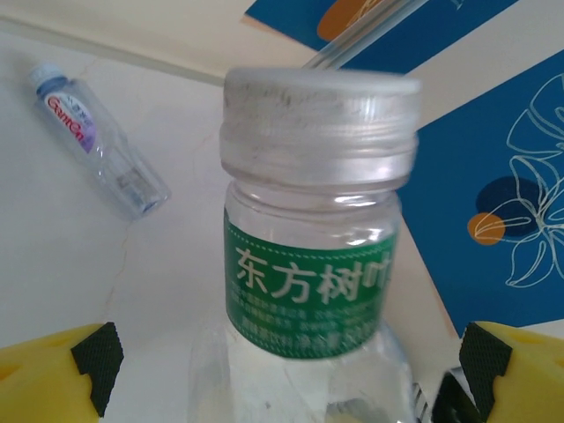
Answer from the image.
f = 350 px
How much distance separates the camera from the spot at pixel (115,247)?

366 mm

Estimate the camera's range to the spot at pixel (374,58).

721 mm

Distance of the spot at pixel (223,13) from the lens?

522 mm

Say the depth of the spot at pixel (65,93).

337 mm

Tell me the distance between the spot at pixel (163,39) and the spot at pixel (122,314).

404 mm

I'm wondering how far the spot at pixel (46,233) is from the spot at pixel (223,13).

400 mm

